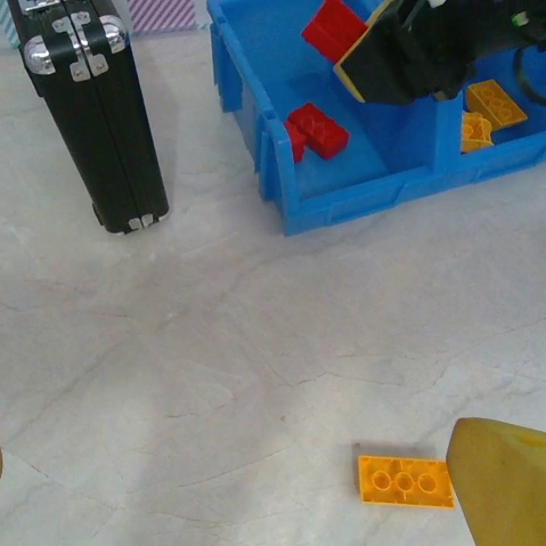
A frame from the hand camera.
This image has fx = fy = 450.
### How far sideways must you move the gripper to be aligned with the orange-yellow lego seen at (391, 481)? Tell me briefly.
Looks like 4.9 in to the right.

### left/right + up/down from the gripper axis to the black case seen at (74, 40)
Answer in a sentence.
The alignment correction needed for the black case seen at (74, 40) in the gripper frame is 3.4 in to the left and 3.2 in up.

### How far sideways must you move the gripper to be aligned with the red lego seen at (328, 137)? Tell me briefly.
Looks like 4.5 in to the right.

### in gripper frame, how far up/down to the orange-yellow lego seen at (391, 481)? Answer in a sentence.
The up/down move of the end effector in its own frame that lines it up with the orange-yellow lego seen at (391, 481) is 7.9 in down.

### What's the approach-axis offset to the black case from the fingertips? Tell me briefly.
Around 9.0 in to go.

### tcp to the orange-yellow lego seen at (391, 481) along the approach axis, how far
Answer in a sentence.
The orange-yellow lego seen at (391, 481) is 6.1 in ahead.

